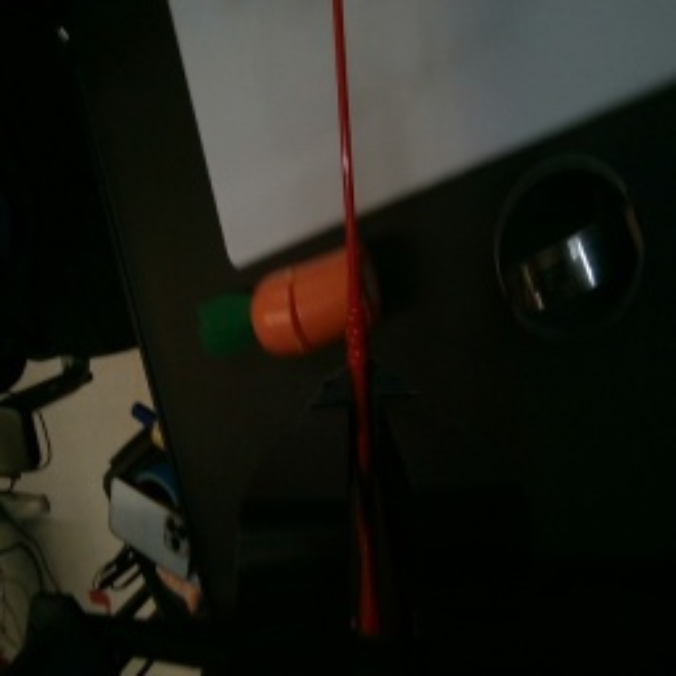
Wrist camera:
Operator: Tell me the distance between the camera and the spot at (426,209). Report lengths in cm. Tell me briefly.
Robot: Maybe 22.2 cm.
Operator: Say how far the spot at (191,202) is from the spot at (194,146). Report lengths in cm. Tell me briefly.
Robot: I'd say 2.9 cm.
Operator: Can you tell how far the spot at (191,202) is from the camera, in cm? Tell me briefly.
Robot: Around 28.9 cm.
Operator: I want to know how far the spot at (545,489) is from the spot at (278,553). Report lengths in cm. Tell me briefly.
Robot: Around 20.2 cm.
